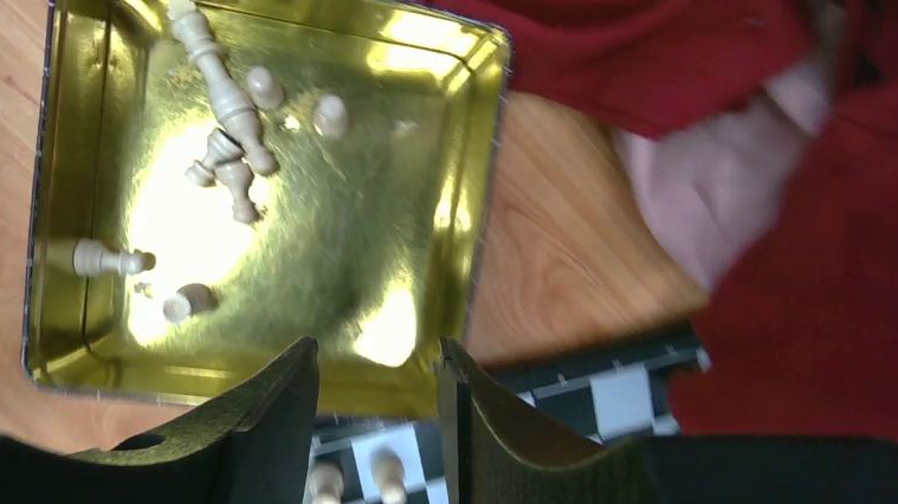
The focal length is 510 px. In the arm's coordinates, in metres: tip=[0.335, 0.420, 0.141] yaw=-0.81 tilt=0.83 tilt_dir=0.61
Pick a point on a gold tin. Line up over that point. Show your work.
Gold tin: pixel (348, 271)
Going straight down, the gripper lands at: (353, 309)
Gap right in the image ≈ -0.003 m
Gap up in the image ≈ 0.019 m
Image right, in the arm's axes = (cos(yaw), sin(yaw)) = (cos(-0.81), sin(-0.81)) = (0.689, -0.724)
Image up, in the arm's axes = (-sin(yaw), cos(yaw)) = (0.724, 0.689)
Move = gap right × image right + gap up × image up = -0.003 × (0.689, -0.724) + 0.019 × (0.724, 0.689) = (0.012, 0.015) m
Goal = tip + move = (0.335, 0.420) + (0.012, 0.015) = (0.347, 0.435) m
Distance to move = √(0.012² + 0.015²) = 0.019 m
Lined up before moving (within 0.02 m)? 0.019 < 0.02, so yes
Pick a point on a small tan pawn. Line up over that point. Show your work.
Small tan pawn: pixel (223, 148)
Going straight down, the gripper lands at: (353, 309)
Gap right in the image ≈ -0.058 m
Gap up in the image ≈ 0.075 m
Image right, in the arm's axes = (cos(yaw), sin(yaw)) = (cos(-0.81), sin(-0.81)) = (0.689, -0.724)
Image up, in the arm's axes = (-sin(yaw), cos(yaw)) = (0.724, 0.689)
Move = gap right × image right + gap up × image up = -0.058 × (0.689, -0.724) + 0.075 × (0.724, 0.689) = (0.014, 0.094) m
Goal = tip + move = (0.335, 0.420) + (0.014, 0.094) = (0.349, 0.514) m
Distance to move = √(0.014² + 0.094²) = 0.095 m
Lined up before moving (within 0.02 m)? 0.095 ≥ 0.02, so no
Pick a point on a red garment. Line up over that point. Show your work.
Red garment: pixel (644, 62)
Going straight down, the gripper lands at: (353, 309)
Gap right in the image ≈ 0.113 m
Gap up in the image ≈ 0.105 m
Image right, in the arm's axes = (cos(yaw), sin(yaw)) = (cos(-0.81), sin(-0.81)) = (0.689, -0.724)
Image up, in the arm's axes = (-sin(yaw), cos(yaw)) = (0.724, 0.689)
Move = gap right × image right + gap up × image up = 0.113 × (0.689, -0.724) + 0.105 × (0.724, 0.689) = (0.154, -0.009) m
Goal = tip + move = (0.335, 0.420) + (0.154, -0.009) = (0.489, 0.411) m
Distance to move = √(0.154² + (-0.009)²) = 0.154 m
Lined up before moving (within 0.02 m)? 0.154 ≥ 0.02, so no
